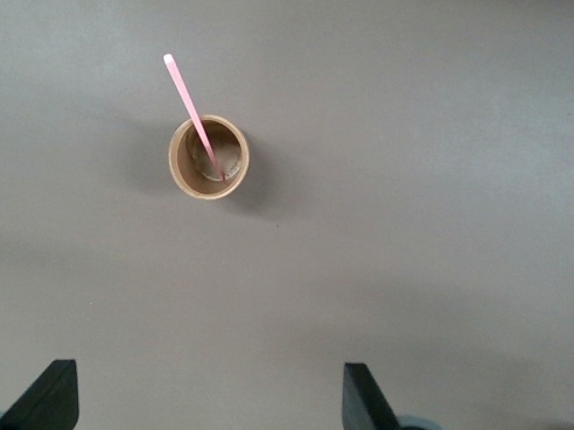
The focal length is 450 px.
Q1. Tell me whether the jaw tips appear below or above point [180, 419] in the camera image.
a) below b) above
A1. b

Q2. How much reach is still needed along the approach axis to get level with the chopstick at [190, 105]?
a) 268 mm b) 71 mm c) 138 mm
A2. a

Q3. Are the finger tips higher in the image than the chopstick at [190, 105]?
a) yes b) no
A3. b

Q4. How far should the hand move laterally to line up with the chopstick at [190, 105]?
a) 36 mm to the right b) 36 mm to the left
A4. b

